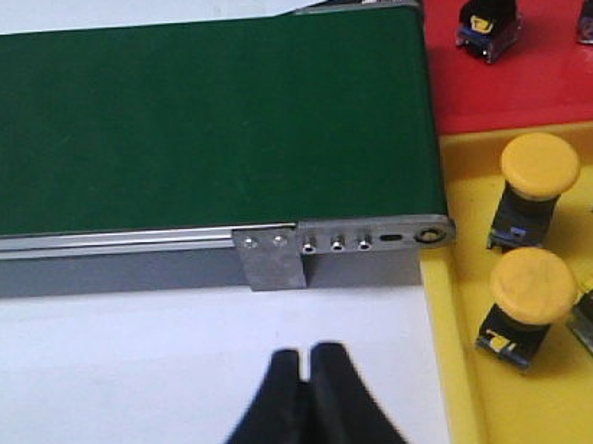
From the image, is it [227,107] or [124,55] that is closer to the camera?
[227,107]

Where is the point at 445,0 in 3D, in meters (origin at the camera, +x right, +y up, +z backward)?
(0.110, 0.164, -0.524)

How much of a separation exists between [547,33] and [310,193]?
24.4 centimetres

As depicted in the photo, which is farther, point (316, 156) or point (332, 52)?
point (332, 52)

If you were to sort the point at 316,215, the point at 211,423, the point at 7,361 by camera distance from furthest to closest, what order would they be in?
the point at 7,361 → the point at 211,423 → the point at 316,215

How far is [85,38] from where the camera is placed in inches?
17.31

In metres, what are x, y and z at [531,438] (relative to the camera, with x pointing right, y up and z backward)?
(0.119, -0.109, -0.362)

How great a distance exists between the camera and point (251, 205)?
36.7cm

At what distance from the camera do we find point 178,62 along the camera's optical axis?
0.424 metres

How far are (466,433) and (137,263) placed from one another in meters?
0.216

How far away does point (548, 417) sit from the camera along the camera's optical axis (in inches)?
14.41

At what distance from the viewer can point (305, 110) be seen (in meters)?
0.397

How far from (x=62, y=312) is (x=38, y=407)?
5.6 cm

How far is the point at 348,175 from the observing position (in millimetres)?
371

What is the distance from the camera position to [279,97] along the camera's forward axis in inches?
15.88

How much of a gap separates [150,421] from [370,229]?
0.159 metres

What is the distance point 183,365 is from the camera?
403mm

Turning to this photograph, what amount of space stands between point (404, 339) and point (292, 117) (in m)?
0.139

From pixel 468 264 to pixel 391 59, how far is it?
127 millimetres

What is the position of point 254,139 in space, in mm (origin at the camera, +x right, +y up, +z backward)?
(-23, 46, -390)

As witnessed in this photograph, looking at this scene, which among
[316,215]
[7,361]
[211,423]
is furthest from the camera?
[7,361]

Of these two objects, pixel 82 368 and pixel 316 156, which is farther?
pixel 82 368

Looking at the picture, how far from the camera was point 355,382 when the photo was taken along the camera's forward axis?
9.9 centimetres
